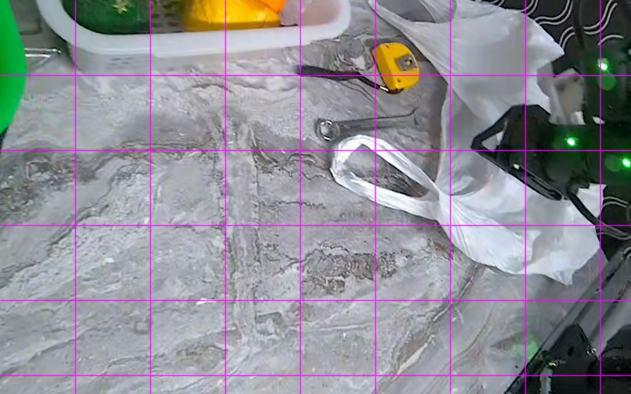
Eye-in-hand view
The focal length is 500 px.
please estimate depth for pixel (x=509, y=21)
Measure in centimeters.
approximately 57.9 centimeters
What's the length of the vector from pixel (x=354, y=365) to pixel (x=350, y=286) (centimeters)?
approximately 6.9 centimeters
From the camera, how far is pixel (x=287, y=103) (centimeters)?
approximately 53.4 centimeters
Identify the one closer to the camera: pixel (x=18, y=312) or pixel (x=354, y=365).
pixel (x=18, y=312)
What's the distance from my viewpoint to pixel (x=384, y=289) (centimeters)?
approximately 52.2 centimeters
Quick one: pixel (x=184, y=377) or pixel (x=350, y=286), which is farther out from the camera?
pixel (x=350, y=286)
